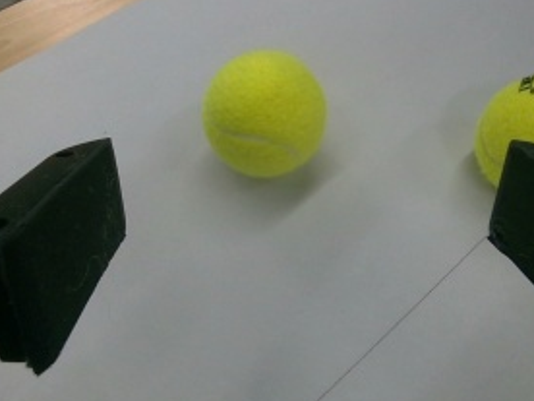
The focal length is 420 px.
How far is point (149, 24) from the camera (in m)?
0.315
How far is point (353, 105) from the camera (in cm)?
27.0
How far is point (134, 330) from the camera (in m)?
0.206
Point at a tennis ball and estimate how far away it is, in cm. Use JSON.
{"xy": [264, 103], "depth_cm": 19.6}
